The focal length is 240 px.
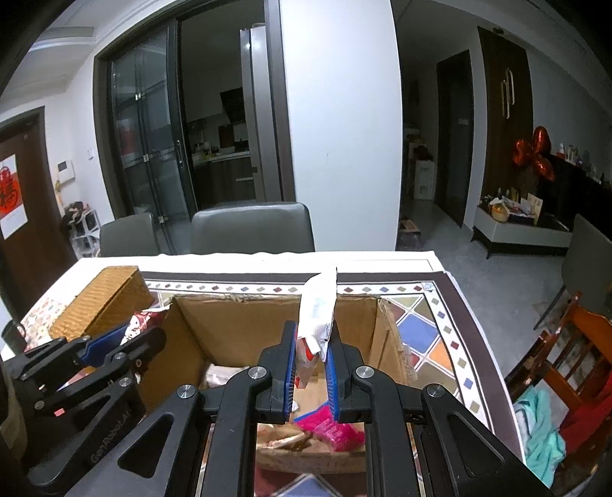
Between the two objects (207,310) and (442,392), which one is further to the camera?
(207,310)

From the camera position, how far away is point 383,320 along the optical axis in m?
0.206

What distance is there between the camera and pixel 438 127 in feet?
8.112

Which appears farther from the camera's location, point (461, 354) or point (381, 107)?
point (381, 107)

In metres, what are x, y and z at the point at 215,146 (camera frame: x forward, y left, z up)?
(3.244, 1.513, 1.884)

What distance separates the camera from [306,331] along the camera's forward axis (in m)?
0.100

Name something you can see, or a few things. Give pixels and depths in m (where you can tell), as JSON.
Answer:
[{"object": "wooden chair", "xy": [574, 363]}, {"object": "open cardboard box", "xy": [237, 325], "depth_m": 0.251}, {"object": "woven brown box", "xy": [103, 302]}]

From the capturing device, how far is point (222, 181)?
10.452 feet

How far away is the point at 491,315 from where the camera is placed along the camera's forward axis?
121.4cm

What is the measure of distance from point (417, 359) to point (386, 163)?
3.600 feet

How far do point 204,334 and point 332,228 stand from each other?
46.12 inches

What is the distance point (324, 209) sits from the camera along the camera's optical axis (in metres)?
1.311

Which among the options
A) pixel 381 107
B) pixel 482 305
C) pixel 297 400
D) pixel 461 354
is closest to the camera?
pixel 297 400

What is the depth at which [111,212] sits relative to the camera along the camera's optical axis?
142.5 centimetres

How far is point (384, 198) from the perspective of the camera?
4.070ft

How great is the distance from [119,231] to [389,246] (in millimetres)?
1439

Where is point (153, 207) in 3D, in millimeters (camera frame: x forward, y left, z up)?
(1516, 1219, 436)

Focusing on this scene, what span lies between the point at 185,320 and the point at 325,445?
22.1 cm
